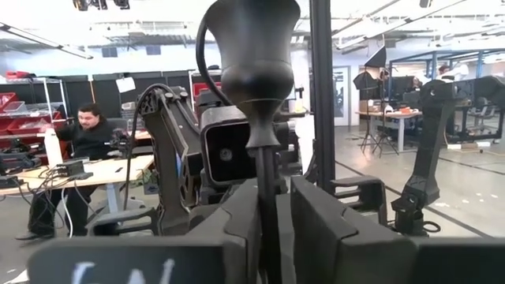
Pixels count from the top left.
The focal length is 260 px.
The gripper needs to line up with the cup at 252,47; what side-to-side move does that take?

1.1 centimeters left

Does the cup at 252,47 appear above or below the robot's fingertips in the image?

above

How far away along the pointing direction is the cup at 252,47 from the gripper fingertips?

1.0 centimeters

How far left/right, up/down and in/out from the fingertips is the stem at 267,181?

0.5 centimeters left, then 0.8 centimeters up, then 0.8 centimeters back

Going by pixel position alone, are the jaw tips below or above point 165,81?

below

